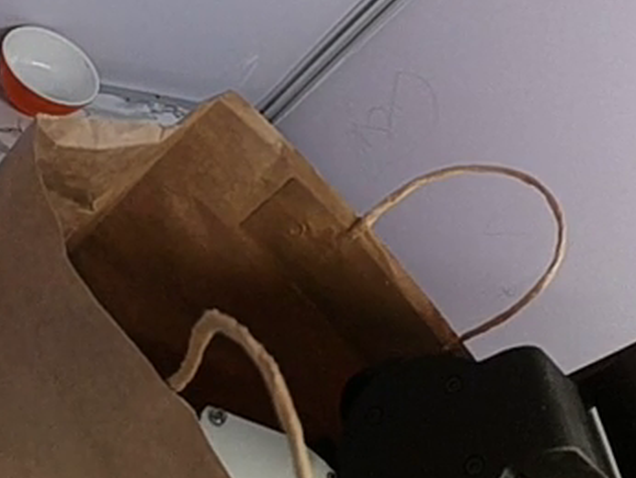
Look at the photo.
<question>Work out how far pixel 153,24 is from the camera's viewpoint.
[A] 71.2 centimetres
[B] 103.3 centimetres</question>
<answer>A</answer>
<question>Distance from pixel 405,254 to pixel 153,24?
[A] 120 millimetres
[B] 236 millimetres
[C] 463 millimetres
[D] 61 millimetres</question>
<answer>C</answer>
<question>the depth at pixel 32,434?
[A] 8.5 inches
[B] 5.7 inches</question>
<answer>A</answer>
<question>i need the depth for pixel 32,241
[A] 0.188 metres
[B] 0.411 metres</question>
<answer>A</answer>
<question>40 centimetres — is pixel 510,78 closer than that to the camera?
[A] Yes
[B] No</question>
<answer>B</answer>
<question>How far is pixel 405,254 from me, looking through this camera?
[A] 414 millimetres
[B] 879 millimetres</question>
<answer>B</answer>
